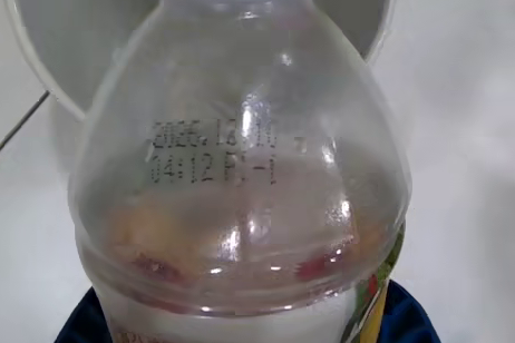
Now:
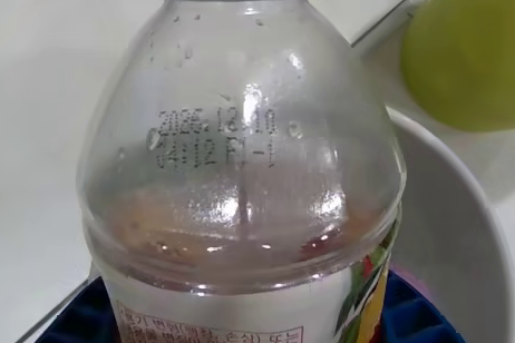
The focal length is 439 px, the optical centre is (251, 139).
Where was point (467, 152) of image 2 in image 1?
out of view
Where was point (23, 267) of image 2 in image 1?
out of view
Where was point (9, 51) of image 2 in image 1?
out of view
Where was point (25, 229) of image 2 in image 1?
out of view
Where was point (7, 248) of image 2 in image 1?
out of view
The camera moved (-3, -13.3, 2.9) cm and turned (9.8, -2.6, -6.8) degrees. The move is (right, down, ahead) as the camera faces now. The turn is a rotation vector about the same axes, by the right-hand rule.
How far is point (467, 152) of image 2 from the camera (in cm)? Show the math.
In image 1: out of view, so can't triangulate
Depth by eye ~ 45.6 cm
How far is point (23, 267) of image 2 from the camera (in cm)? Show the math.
In image 1: out of view, so can't triangulate
Depth by eye ~ 42.7 cm
